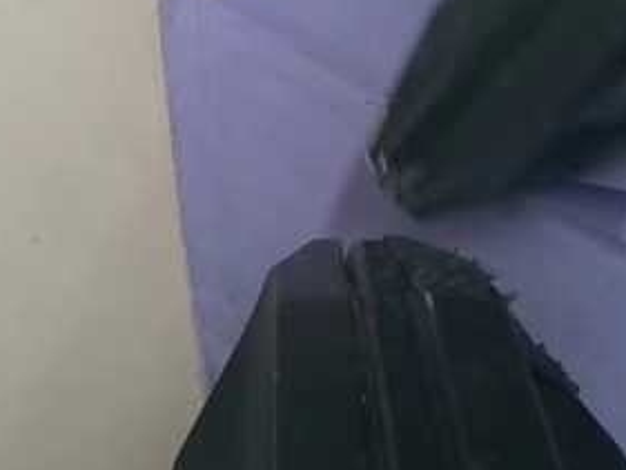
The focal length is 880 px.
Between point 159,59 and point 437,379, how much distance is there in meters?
0.070

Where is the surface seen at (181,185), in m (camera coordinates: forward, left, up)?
(0.106, 0.016, 0.006)

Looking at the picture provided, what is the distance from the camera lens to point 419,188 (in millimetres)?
93

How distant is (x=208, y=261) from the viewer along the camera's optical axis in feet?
0.335

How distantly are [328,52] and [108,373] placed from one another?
4.8 cm

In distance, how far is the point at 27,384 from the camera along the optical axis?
0.335ft

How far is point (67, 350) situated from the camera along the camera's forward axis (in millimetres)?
103

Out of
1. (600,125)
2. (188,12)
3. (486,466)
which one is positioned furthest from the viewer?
(188,12)

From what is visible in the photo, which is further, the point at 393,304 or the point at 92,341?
the point at 92,341

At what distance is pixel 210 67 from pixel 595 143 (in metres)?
0.049

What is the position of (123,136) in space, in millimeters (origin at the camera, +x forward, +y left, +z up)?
(113, 25, 13)

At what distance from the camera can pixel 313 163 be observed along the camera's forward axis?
0.103 meters

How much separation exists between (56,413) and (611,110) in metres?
0.068

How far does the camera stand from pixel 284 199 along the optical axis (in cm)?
10.2

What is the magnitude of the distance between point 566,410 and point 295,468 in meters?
0.023

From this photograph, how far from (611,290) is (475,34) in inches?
1.28

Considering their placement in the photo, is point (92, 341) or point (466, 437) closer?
point (466, 437)

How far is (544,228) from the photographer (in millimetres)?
103

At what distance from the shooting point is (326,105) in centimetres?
10.7

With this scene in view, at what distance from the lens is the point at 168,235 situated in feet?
0.346

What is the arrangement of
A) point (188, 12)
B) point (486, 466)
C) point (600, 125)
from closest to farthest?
1. point (486, 466)
2. point (600, 125)
3. point (188, 12)

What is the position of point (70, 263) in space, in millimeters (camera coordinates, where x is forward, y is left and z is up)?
(107, 30, -3)
